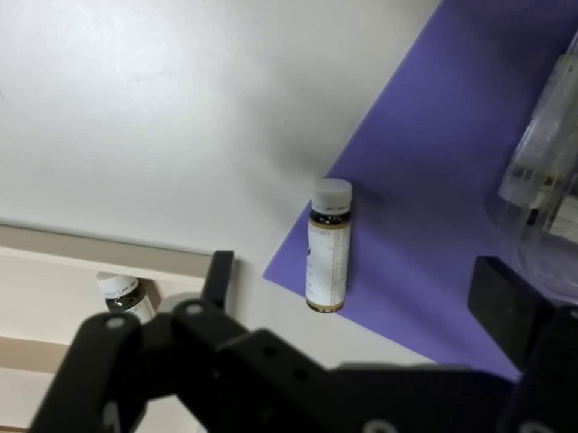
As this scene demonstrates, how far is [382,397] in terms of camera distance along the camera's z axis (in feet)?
0.283

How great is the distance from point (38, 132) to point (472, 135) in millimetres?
238

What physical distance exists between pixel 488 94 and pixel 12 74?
0.248 meters

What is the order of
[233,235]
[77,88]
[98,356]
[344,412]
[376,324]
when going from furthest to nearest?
[376,324]
[233,235]
[77,88]
[98,356]
[344,412]

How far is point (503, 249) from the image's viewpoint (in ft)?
0.903

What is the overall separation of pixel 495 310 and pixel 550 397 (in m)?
0.068

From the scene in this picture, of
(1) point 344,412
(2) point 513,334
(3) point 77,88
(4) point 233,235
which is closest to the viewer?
(1) point 344,412

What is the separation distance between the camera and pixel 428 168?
0.254 metres

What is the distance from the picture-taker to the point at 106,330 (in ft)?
0.334

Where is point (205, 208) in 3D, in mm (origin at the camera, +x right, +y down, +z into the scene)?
(-50, -5, 260)

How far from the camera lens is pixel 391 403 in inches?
3.37

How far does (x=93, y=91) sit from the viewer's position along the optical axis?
0.229 meters

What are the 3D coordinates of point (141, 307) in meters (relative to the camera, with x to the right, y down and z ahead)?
(-0.089, 0.055, 0.263)

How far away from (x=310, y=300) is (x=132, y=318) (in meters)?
0.165

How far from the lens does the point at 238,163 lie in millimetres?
249

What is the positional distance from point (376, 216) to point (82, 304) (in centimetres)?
19.6

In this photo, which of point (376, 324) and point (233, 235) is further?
point (376, 324)

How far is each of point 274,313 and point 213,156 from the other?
115mm

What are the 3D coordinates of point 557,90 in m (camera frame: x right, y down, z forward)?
(0.127, -0.060, 0.215)

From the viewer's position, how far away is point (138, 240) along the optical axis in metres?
0.268

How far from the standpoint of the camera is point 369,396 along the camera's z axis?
0.081 m

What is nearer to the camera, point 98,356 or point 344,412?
point 344,412
